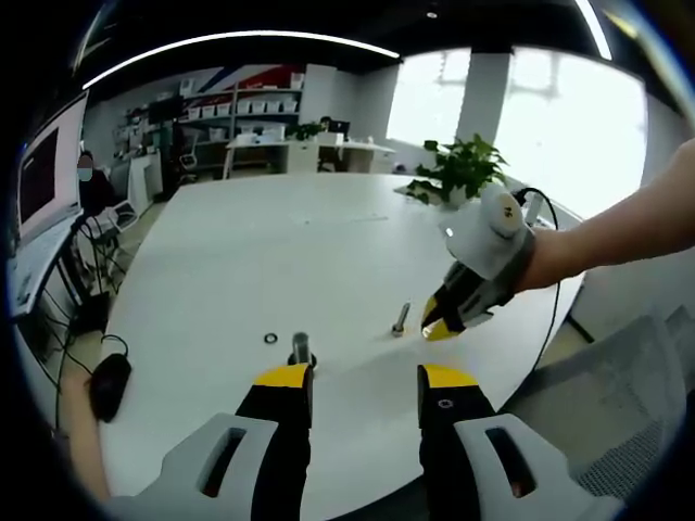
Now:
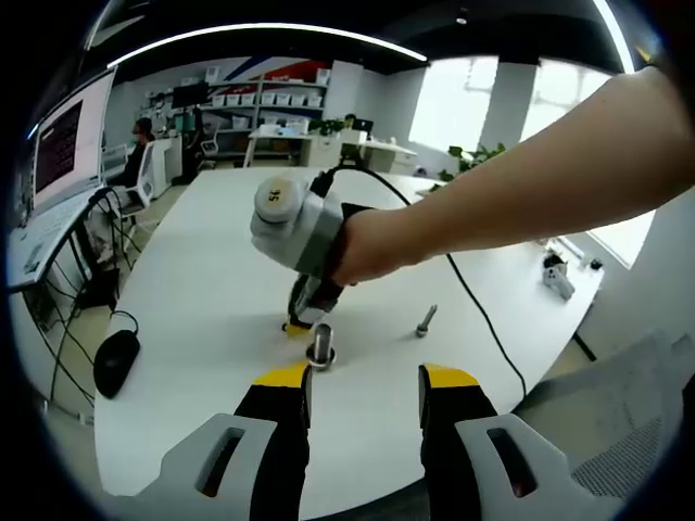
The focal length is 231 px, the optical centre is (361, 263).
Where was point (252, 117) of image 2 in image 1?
[229, 127]
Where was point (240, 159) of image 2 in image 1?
[219, 170]
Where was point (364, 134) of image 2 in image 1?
[341, 135]
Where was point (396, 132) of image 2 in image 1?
[373, 131]
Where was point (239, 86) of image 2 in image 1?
[214, 97]
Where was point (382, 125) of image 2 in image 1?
[358, 125]
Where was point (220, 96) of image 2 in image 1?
[196, 108]
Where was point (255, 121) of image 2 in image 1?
[232, 130]
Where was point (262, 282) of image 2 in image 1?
[243, 295]
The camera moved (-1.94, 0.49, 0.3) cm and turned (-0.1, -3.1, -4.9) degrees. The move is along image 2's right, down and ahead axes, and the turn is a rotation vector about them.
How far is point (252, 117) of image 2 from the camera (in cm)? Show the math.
In image 1: (229, 127)
Lens distortion: too large to triangulate
Depth ≈ 392.4 cm
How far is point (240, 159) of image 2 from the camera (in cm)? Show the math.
In image 1: (219, 170)
Lens distortion: too large to triangulate
Depth ≈ 403.9 cm
